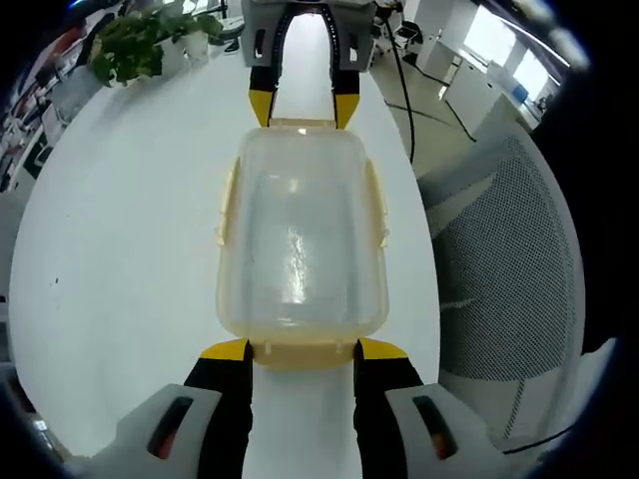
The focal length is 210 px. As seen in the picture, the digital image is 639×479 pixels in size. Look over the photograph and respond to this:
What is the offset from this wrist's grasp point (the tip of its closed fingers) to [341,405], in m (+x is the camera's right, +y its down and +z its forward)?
(0.029, 0.109, 0.036)

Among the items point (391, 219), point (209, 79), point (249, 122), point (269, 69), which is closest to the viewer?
point (269, 69)

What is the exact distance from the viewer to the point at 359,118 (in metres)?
0.310

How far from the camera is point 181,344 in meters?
0.167

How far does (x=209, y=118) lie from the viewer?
286 millimetres

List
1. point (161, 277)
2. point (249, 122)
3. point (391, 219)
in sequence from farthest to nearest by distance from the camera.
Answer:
point (249, 122) → point (391, 219) → point (161, 277)

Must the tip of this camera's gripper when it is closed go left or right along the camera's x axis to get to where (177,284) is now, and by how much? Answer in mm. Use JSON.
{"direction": "left", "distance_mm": 143}

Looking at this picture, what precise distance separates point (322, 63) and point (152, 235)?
54.4cm

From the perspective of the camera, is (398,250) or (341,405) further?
(398,250)

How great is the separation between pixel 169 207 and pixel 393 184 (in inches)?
11.55

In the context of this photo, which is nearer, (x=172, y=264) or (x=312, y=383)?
(x=312, y=383)

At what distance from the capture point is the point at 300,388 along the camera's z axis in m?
0.165

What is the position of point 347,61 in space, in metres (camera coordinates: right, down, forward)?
(0.026, -0.140, 0.117)

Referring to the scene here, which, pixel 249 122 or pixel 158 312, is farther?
pixel 249 122

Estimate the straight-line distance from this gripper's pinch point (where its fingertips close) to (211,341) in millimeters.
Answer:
119

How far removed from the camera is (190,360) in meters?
0.162

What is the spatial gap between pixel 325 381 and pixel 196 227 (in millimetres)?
212

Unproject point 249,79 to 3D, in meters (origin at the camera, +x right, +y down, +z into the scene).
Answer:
(-0.143, -0.358, 0.347)

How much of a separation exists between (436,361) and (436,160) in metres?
1.664

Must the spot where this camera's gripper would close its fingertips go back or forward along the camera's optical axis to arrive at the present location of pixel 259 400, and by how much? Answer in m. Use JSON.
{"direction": "forward", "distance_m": 0.032}

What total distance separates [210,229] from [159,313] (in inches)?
4.46

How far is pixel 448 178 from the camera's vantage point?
0.247m

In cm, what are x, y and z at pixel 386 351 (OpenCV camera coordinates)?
(3.5, 5.3, 8.9)

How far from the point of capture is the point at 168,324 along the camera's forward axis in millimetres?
172

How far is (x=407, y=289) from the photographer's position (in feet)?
0.683

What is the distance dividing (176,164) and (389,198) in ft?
0.987

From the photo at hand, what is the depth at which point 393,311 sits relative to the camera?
199mm
